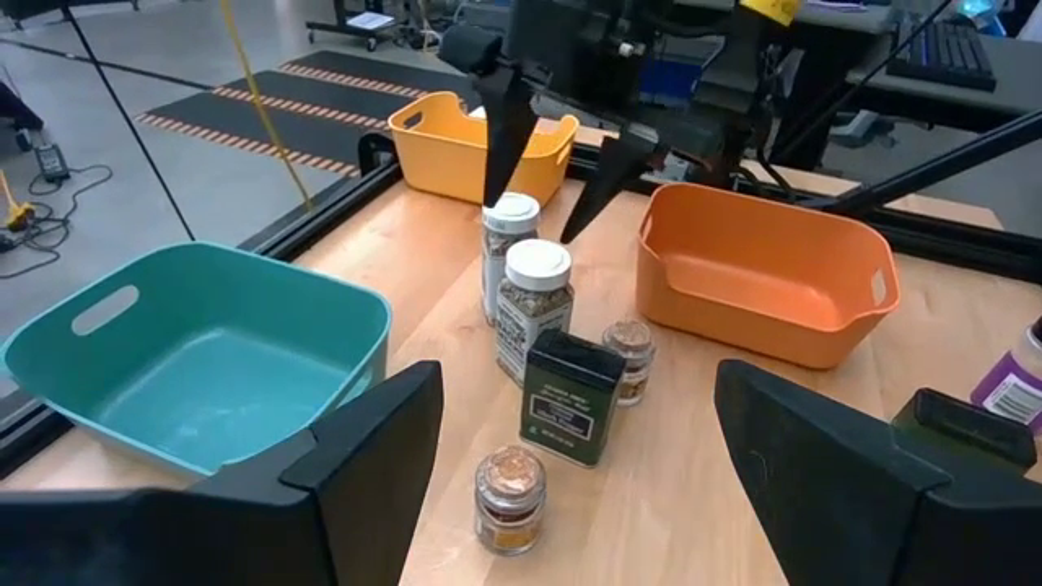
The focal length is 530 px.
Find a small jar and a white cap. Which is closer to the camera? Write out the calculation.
Small jar: at (512, 474), depth: about 28.3 cm
White cap: at (538, 258), depth: about 37.3 cm
Compare the depths: 28.3 < 37.3
Answer: small jar
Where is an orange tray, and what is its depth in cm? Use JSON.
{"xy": [769, 275], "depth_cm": 53.2}
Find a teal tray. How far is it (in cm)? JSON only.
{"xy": [215, 344], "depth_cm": 41.8}
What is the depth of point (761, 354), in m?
0.449
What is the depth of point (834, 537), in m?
0.071
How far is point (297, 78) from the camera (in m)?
3.282
